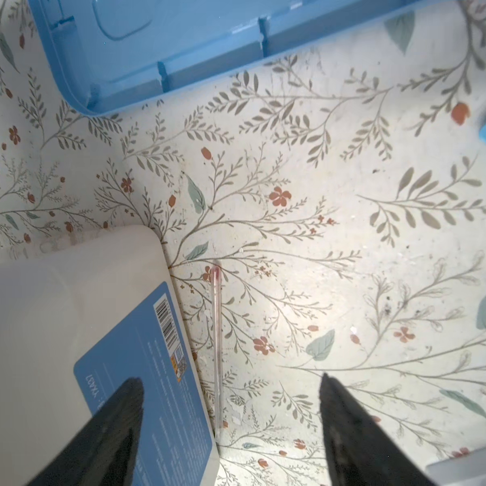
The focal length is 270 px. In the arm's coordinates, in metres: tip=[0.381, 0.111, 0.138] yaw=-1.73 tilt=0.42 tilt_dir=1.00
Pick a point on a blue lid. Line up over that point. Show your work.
Blue lid: at (128, 51)
Spot straight below the gripper: (292, 257)
Error right in the image: about -0.125 m
Error up in the image: about 0.138 m
Image right, in the arm's axes = (cos(yaw), sin(yaw)) = (cos(-1.73), sin(-1.73)) = (-0.159, -0.987)
Image up, in the arm's axes = (-sin(yaw), cos(yaw)) = (0.987, -0.159)
Move = error right * image right + error up * image up = -0.125 * (-0.159, -0.987) + 0.138 * (0.987, -0.159) = (0.156, 0.101) m
Goal = tip + move = (0.381, 0.111) + (0.156, 0.101) = (0.537, 0.212) m
Distance to move = sqrt(0.156^2 + 0.101^2) = 0.186 m
Lined up before moving (within 0.02 m)? 0.186 >= 0.02, so no
